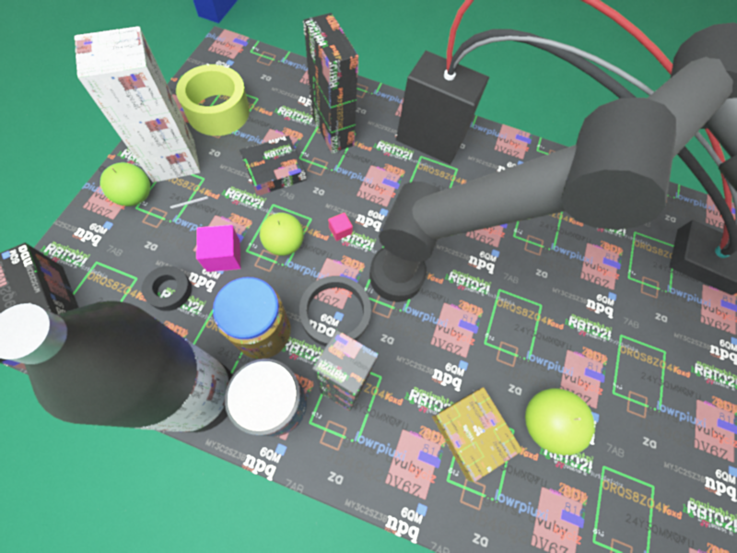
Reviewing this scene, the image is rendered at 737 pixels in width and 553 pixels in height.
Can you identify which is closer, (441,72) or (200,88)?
(441,72)

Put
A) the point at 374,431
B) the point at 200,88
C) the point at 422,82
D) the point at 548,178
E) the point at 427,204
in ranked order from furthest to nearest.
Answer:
the point at 200,88 > the point at 422,82 > the point at 374,431 > the point at 427,204 > the point at 548,178

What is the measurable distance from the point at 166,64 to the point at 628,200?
1808 millimetres

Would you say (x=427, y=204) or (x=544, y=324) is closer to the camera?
(x=427, y=204)

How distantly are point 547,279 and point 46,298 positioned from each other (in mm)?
651

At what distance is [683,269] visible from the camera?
1.994 feet

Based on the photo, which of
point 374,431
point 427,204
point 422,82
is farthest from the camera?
point 422,82

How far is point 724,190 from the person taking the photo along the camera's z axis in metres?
0.55

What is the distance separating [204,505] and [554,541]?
0.88 meters

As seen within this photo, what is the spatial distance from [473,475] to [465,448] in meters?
0.03

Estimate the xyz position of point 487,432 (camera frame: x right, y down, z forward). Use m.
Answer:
(0.143, 0.187, 0.482)

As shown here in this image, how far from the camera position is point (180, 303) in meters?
0.54

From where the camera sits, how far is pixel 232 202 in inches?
24.06

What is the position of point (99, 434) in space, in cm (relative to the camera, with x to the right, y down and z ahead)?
(-71.1, 41.9, 106.7)

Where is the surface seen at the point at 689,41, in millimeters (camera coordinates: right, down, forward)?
(290, -212, 364)

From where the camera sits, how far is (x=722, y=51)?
1.096 ft

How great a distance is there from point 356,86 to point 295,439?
0.47 meters

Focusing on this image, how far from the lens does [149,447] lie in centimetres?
106.3

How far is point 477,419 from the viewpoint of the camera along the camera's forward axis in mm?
487

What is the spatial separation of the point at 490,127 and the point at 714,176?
1.41m

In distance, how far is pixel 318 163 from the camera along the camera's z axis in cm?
64.9

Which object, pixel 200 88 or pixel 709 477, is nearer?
pixel 709 477

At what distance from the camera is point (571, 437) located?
1.478 ft
